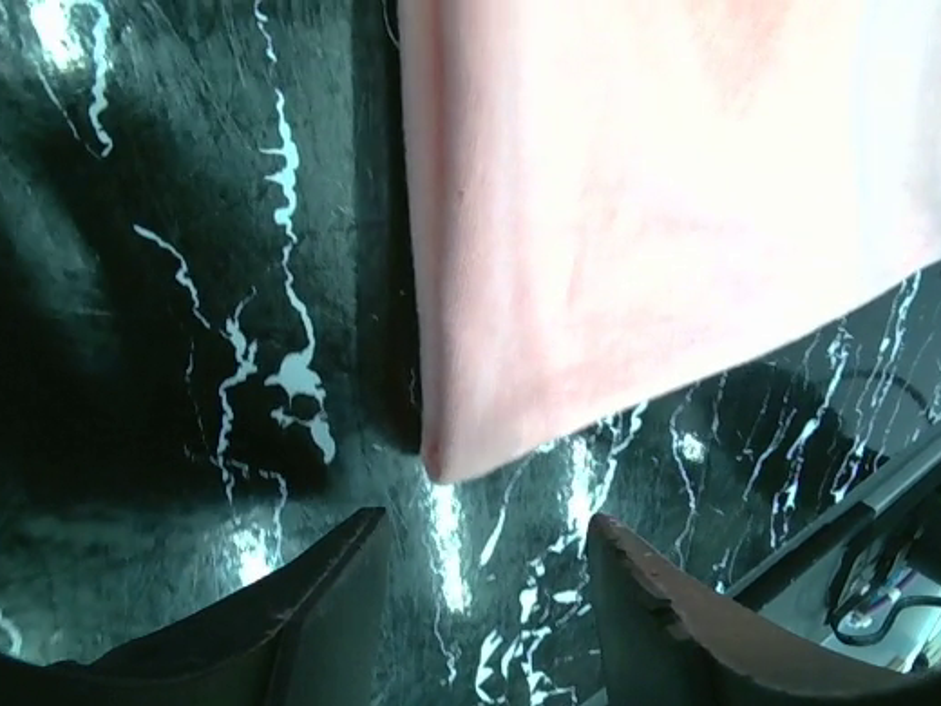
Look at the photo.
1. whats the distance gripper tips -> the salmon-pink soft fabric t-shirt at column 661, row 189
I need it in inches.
About 3.3 inches.
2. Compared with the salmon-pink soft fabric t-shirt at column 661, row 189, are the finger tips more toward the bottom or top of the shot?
Bottom.
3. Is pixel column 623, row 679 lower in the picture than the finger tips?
Yes.
